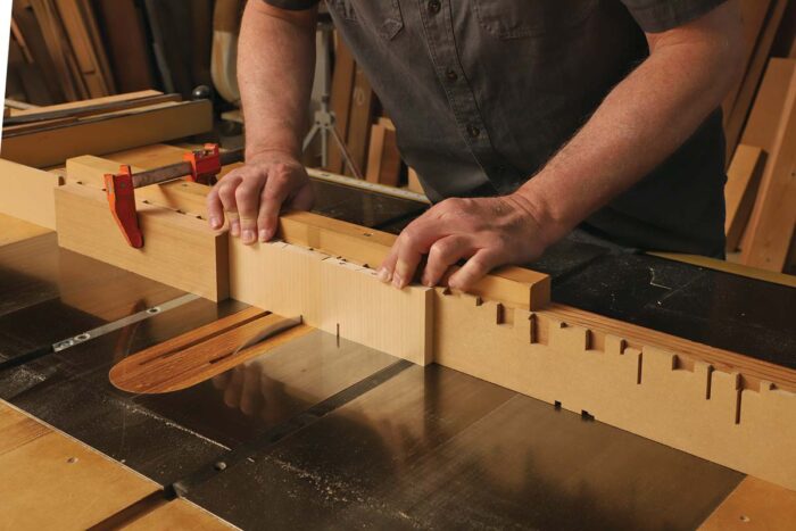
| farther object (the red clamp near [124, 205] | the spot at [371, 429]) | The red clamp near [124, 205] |
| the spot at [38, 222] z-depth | 1.7 m |
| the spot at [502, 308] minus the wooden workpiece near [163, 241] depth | -0.2 m |
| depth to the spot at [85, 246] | 1.6 m |
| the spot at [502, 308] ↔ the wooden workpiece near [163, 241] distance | 0.4 m |
